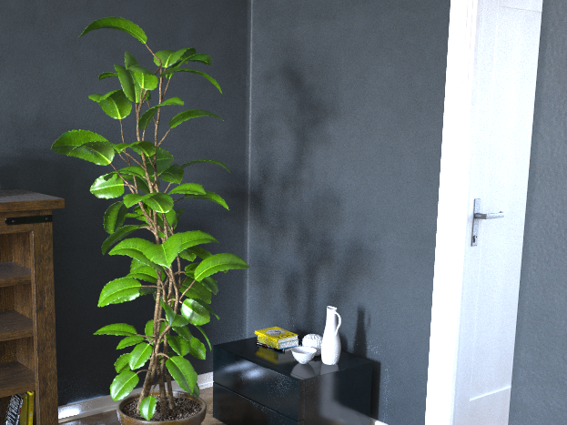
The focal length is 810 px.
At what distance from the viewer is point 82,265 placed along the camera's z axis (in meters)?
3.92

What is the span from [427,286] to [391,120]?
76 centimetres

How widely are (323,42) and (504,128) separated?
0.97 m

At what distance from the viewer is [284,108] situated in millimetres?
4251

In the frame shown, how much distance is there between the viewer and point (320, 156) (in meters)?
4.06

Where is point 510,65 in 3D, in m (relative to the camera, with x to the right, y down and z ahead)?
(0.99, -0.64, 3.64)

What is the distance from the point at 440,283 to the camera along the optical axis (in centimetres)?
349

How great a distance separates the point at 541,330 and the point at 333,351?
189cm

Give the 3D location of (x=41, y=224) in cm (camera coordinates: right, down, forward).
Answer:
(-100, 5, 331)

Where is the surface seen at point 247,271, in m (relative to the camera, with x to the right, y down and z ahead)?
(-0.21, 0.34, 4.58)

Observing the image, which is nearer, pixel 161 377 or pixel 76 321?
pixel 161 377

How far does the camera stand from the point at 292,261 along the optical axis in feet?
14.0

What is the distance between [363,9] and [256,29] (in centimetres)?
80

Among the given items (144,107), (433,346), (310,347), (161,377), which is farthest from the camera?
(144,107)

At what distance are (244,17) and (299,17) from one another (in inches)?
15.8

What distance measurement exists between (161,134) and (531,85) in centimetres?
179

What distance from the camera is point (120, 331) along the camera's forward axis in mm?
3114

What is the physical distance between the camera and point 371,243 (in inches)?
151

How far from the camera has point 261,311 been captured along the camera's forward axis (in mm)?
4515

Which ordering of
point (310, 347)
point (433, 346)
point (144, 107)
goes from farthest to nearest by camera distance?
point (144, 107)
point (310, 347)
point (433, 346)

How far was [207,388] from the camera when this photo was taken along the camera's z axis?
4.46 m

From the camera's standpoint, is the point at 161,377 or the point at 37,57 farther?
the point at 37,57

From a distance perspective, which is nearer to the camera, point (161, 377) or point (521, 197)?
point (161, 377)
